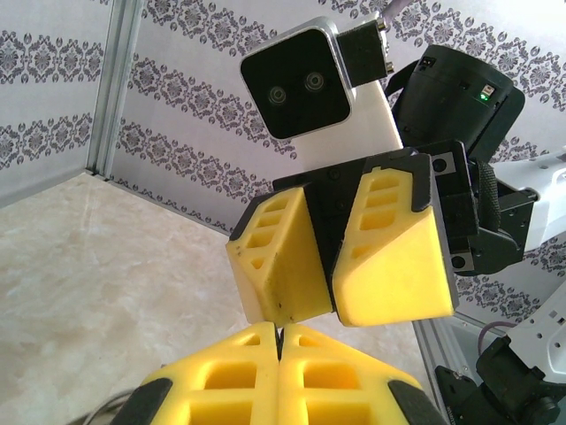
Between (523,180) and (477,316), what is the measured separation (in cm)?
61.6

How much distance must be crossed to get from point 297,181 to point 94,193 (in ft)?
1.906

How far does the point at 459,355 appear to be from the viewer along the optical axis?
2.049ft

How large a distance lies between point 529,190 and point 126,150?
723 mm

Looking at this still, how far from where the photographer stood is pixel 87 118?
26.85 inches

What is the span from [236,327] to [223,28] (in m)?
0.517

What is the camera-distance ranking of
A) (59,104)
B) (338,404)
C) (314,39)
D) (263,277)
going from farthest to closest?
(59,104)
(314,39)
(263,277)
(338,404)

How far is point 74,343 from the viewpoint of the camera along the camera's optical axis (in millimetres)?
374

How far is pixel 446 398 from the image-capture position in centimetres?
51.1

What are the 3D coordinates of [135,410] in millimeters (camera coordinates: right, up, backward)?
(-23, -31, -55)

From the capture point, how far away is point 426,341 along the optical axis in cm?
62.7

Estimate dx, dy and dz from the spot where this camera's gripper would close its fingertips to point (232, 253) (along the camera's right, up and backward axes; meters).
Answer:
(-0.017, 0.021, -0.032)

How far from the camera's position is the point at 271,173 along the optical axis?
0.719 m

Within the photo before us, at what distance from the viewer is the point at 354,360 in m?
0.072

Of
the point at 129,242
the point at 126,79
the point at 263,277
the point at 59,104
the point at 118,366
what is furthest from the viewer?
the point at 126,79

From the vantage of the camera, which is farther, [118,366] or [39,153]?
[39,153]

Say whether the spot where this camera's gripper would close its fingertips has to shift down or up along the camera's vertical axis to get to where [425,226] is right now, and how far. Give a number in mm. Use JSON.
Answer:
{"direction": "up", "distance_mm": 31}

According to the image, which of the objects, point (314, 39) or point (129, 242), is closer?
point (314, 39)

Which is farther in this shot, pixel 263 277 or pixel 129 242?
pixel 129 242

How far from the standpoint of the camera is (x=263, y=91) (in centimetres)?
15.9

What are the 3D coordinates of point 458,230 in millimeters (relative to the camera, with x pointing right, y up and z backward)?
(81, -7, -155)

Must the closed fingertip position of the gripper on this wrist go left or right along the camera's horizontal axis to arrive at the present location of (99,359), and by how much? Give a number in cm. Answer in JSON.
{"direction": "left", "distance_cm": 19.2}

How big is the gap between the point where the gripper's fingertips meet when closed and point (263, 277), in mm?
21

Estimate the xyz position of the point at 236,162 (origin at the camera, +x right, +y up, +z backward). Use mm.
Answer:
(-84, 109, -722)

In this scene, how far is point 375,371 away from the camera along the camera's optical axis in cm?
6.7

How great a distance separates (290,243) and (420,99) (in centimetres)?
14.0

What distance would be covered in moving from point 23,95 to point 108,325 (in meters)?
0.375
